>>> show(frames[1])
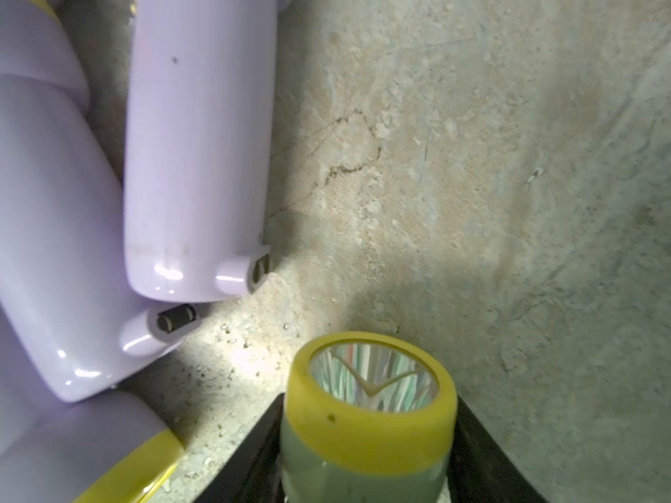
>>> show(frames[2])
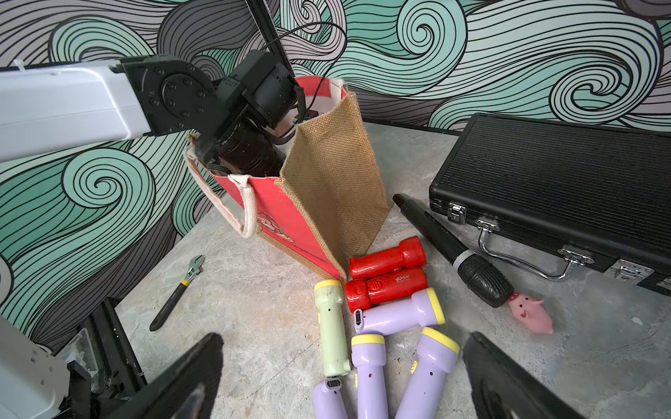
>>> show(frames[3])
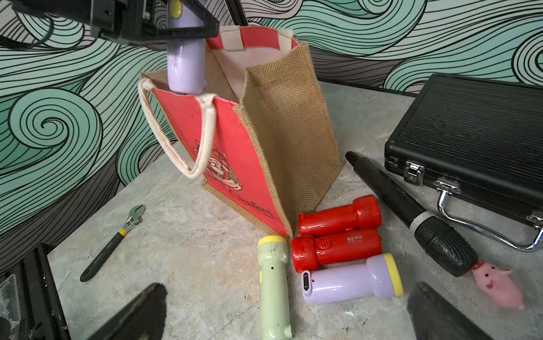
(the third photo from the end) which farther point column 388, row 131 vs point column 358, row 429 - point column 388, row 131
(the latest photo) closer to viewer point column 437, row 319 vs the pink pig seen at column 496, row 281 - point column 437, row 319
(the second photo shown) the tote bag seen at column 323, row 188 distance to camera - 35 cm
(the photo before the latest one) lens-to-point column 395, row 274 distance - 37 cm
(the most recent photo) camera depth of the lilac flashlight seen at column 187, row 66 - 26 cm
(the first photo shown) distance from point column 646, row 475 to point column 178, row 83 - 19 cm
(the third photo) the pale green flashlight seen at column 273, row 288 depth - 34 cm
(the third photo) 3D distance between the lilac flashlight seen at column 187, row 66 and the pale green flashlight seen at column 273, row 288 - 28 cm
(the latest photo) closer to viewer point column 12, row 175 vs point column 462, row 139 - point column 462, row 139
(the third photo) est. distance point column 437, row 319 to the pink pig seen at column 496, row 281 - 28 cm
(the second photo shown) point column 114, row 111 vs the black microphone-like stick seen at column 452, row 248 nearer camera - point column 114, row 111
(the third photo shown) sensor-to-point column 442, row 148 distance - 34 cm
